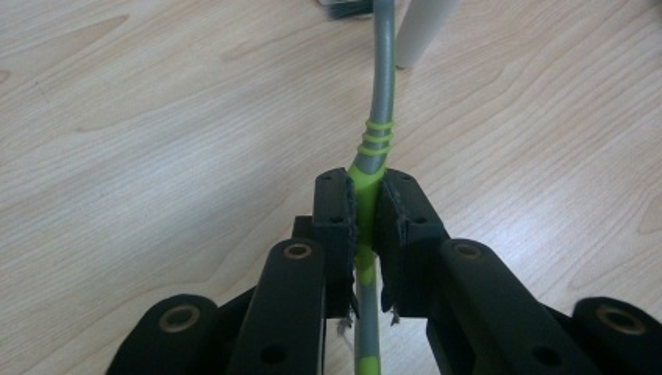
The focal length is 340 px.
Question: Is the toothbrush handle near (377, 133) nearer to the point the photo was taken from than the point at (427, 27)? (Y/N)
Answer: Y.

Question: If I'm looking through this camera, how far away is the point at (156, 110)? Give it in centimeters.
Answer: 19.4 cm, roughly.

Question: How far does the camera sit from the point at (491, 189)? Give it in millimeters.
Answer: About 201 mm from the camera.

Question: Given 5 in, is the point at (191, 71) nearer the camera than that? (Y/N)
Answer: N.

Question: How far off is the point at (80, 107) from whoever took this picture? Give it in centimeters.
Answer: The depth is 19.1 cm.

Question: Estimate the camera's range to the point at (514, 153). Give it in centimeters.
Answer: I'd say 20.8 cm.

